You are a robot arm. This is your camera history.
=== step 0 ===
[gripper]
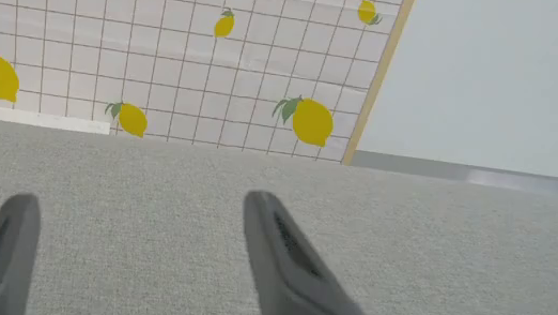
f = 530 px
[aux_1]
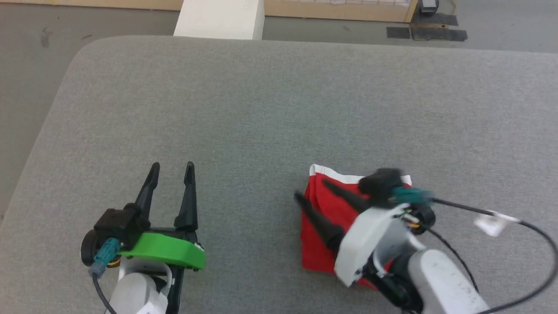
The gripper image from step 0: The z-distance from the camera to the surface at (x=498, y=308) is 0.353 m.
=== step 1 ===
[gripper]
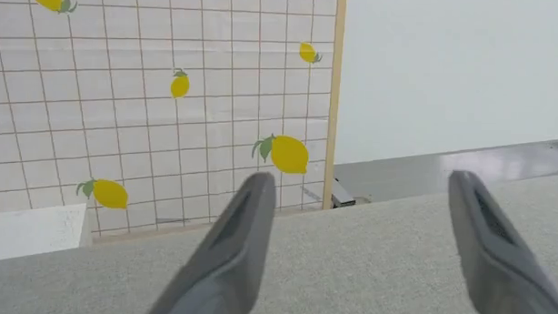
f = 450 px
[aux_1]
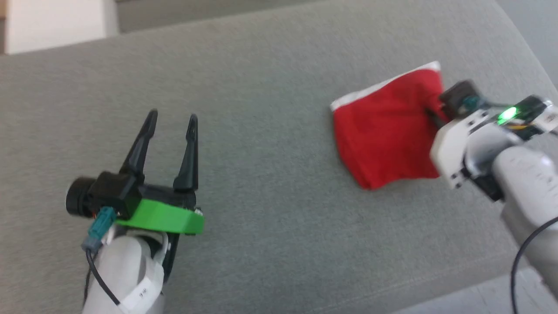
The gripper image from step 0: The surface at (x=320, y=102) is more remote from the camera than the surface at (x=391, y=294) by 0.682 m.
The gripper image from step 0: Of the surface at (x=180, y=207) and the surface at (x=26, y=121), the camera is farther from the surface at (x=26, y=121).
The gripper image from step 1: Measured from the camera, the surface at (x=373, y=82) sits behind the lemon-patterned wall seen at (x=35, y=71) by 0.360 m.
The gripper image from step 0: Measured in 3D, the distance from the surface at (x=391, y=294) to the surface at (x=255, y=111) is 0.689 m.
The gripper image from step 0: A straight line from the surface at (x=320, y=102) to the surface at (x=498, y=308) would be 0.689 m long.
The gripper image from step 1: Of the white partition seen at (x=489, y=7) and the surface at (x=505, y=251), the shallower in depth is the surface at (x=505, y=251).
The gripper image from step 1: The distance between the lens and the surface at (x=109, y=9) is 0.721 m.
